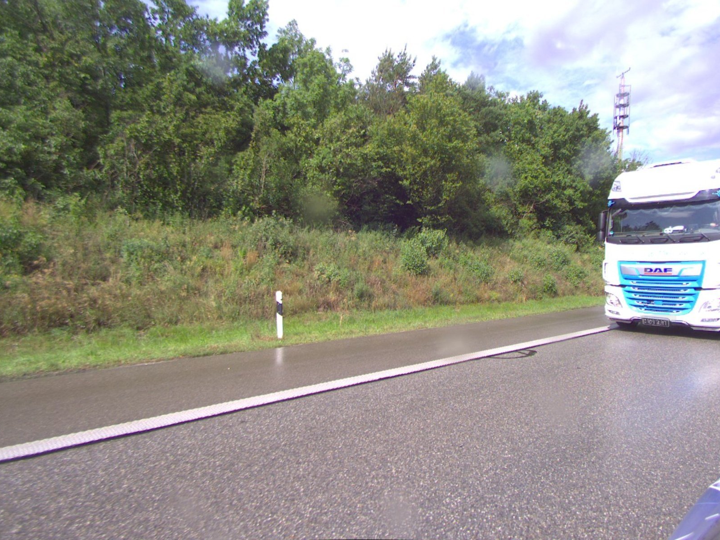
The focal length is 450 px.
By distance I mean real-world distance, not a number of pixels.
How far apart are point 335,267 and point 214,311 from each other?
4.65m

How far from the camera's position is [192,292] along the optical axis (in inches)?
440

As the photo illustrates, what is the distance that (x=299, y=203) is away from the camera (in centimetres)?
1893

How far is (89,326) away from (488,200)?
71.8 ft

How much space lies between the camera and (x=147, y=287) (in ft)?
35.5

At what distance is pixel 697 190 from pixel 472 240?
1333 centimetres

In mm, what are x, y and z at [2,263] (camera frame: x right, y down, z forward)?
(-7717, -149, 9730)

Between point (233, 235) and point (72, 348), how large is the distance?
7.72m

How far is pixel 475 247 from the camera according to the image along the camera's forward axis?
22956 mm

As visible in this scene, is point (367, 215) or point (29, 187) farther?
point (367, 215)

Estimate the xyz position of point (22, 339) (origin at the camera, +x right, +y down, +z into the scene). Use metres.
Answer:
(-6.35, 1.25, 8.50)

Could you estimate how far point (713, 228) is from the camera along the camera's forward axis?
9.16 metres

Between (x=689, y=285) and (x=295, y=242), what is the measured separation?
37.1 ft

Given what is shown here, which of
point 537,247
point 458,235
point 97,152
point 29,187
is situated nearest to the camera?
point 29,187

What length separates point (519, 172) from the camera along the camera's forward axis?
98.8ft

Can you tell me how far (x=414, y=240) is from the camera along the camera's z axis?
2106 centimetres

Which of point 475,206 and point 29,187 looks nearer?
point 29,187

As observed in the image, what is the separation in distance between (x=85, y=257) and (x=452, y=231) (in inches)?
704

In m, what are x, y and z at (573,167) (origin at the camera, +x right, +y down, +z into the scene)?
(15.66, -7.22, 32.54)

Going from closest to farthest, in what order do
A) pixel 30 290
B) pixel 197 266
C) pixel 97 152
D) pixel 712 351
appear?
pixel 712 351, pixel 30 290, pixel 197 266, pixel 97 152

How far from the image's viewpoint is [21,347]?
816 cm

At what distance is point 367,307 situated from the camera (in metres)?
14.1

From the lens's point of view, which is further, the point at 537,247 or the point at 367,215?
the point at 537,247
